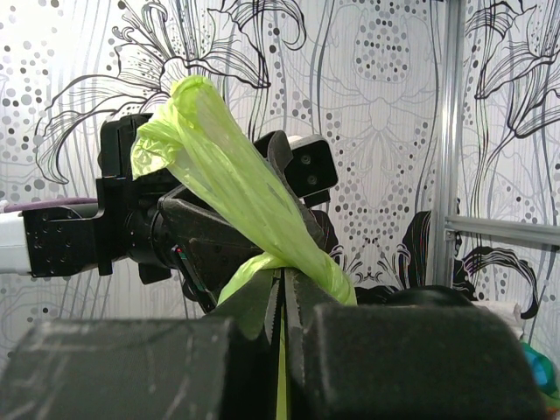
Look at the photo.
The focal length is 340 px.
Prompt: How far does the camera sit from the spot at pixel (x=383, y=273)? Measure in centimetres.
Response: Roughly 84.3cm.

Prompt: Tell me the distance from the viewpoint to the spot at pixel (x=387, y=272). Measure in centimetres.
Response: The depth is 84.6cm.

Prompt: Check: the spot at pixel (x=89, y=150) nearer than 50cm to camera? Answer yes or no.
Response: no

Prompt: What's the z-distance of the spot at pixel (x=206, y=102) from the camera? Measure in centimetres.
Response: Approximately 13.2cm.

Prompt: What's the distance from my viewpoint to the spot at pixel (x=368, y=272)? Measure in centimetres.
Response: Approximately 83.2cm.

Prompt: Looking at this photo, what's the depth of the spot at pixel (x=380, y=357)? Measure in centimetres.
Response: 3.1cm or so.

